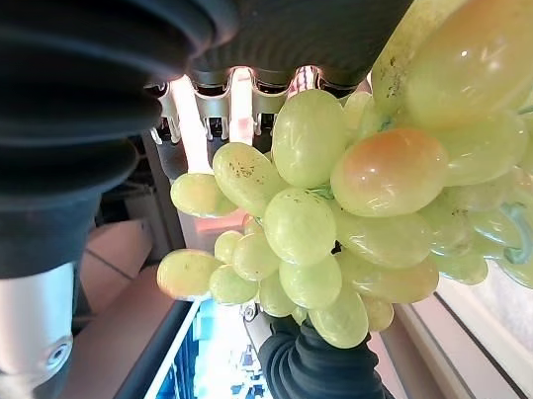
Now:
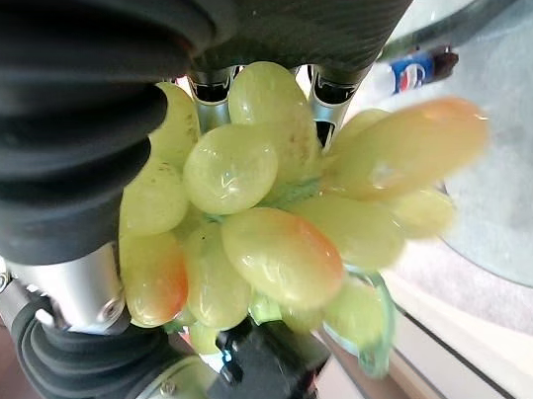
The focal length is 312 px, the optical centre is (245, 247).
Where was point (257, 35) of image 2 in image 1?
on the gripper
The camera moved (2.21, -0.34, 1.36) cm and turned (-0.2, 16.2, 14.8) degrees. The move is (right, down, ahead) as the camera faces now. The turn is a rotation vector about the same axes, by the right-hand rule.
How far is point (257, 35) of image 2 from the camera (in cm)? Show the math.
Match in image 1: it moves with the camera, so can't triangulate
Estimated depth ≈ 7.4 cm
